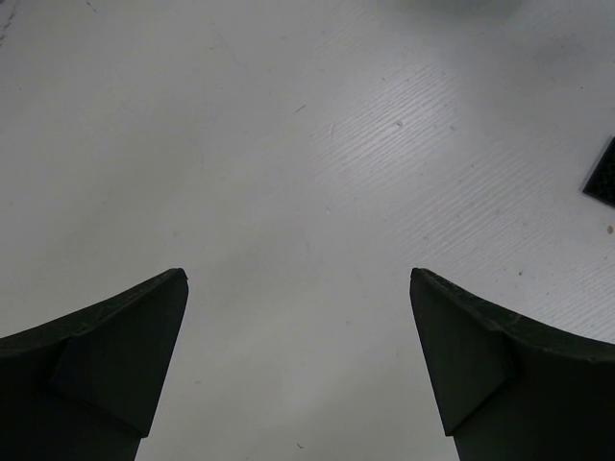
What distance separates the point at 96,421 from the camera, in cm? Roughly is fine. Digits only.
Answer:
9
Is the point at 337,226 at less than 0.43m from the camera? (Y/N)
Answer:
Y
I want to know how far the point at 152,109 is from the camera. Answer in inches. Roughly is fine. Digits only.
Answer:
13
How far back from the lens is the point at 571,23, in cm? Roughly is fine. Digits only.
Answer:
28
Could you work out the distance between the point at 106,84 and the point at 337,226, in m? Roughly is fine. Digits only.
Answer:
0.25
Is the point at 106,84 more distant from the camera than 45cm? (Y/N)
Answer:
N
